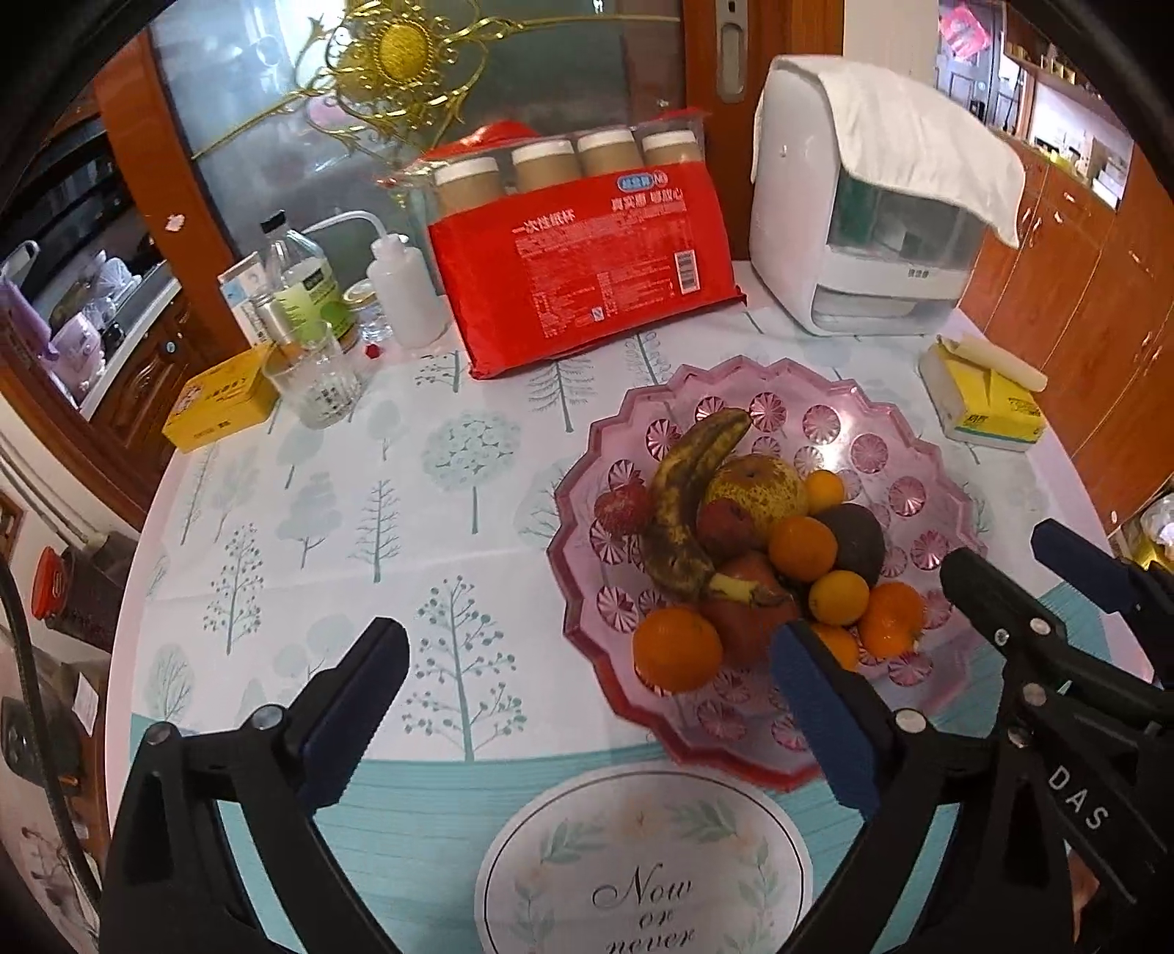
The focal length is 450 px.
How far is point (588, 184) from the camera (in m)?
0.315
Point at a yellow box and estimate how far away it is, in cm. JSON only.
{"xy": [226, 398], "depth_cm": 39.5}
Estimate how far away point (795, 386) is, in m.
0.301
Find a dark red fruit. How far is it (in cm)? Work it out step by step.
Pixel: (625, 508)
Endpoints: (598, 520), (652, 502)
Span in the image = √((652 − 598)² + (520 − 502)²) = 57 px
Physical span ≈ 3.2 cm
Distance = focal length × physical span ÷ span in the image = 450 × 3.2 ÷ 57 = 25.3 cm
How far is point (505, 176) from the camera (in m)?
0.304
